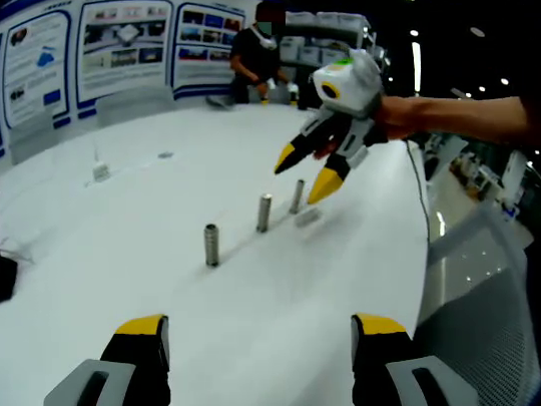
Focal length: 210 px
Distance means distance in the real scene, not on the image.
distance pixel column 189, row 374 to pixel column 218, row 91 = 2801 mm.
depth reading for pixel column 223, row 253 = 254 mm.
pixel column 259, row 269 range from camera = 243 mm.
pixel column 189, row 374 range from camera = 127 mm.
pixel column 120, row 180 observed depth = 356 mm.
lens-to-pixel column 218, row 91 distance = 2380 mm.
